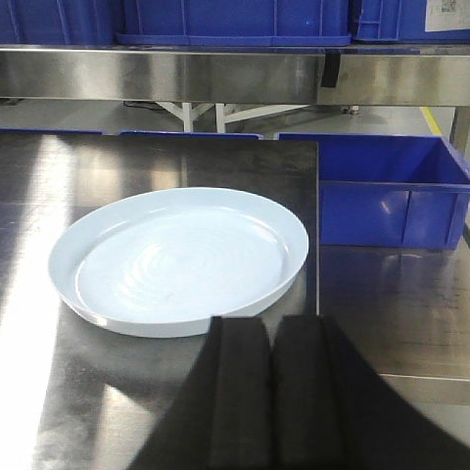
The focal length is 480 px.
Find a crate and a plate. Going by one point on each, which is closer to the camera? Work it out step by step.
Crate: at (392, 190), depth ≈ 105.3 cm
Plate: at (155, 263), depth ≈ 36.2 cm
Comparison: 36.2 < 105.3
Closer: plate
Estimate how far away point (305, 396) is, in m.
0.086
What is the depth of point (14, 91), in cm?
61.4
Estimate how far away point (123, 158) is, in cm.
55.6
